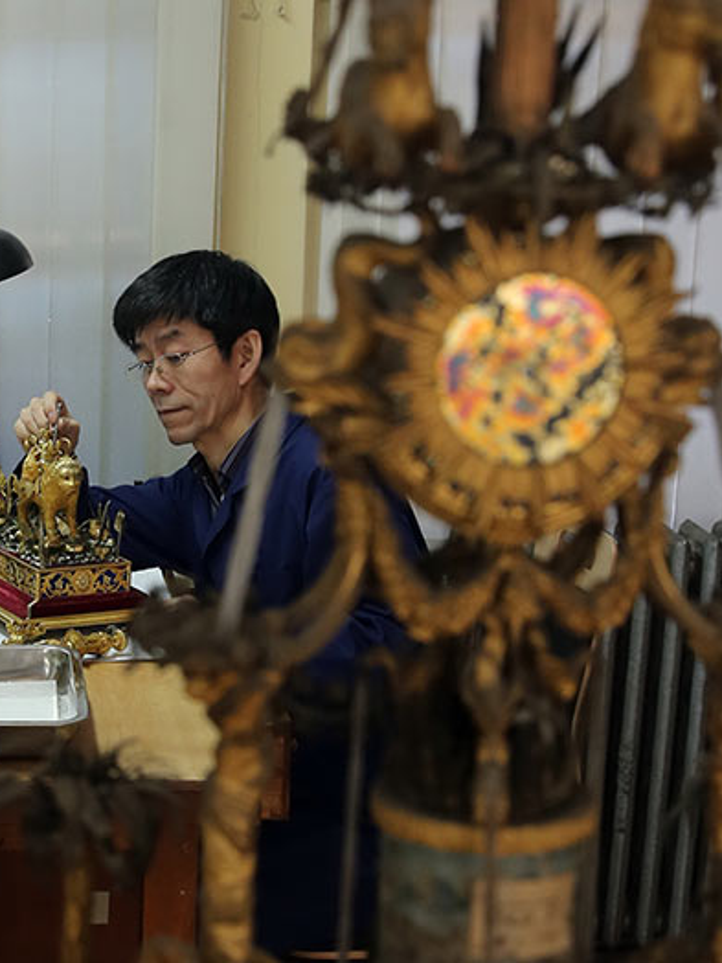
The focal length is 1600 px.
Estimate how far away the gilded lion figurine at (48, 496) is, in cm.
239.3
